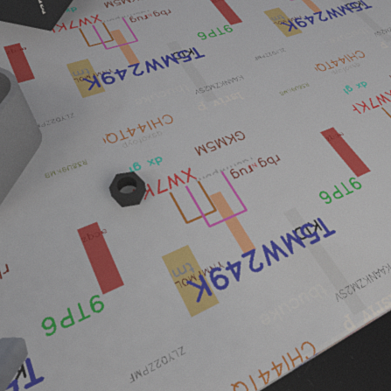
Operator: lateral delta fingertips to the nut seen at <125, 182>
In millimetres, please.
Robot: About 59 millimetres left.
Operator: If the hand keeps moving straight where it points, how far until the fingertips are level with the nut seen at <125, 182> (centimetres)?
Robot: The nut seen at <125, 182> is 12.3 centimetres ahead.
